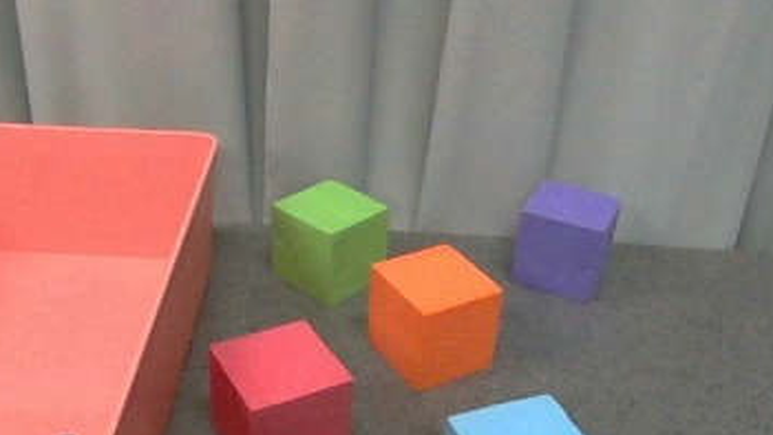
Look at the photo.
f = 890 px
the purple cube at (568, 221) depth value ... 62.8 centimetres
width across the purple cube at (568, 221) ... 6.6 centimetres
